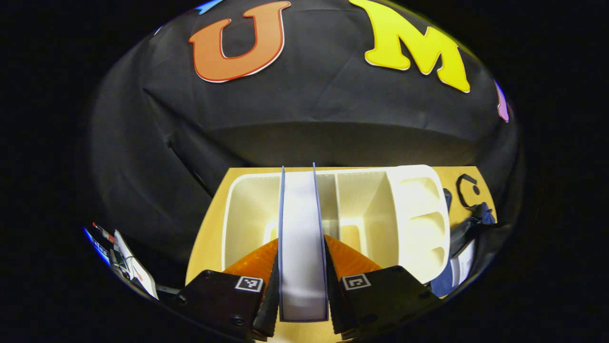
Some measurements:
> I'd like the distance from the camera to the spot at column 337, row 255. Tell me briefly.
The depth is 97 mm.
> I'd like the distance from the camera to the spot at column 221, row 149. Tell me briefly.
The depth is 451 mm.
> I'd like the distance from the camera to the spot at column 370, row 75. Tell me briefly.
The depth is 232 mm.
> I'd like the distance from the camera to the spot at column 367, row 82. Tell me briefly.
The depth is 248 mm.
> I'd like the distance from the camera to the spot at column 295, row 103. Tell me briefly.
The depth is 309 mm.
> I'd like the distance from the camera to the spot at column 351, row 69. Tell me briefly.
The depth is 233 mm.
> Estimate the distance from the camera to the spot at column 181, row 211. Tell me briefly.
482 mm, roughly.
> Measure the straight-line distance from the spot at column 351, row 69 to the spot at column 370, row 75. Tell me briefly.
Somewhere around 44 mm.
